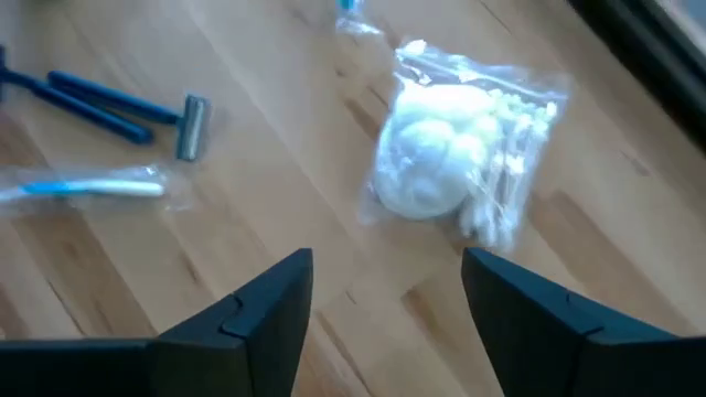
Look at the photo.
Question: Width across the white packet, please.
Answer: Around 85 mm

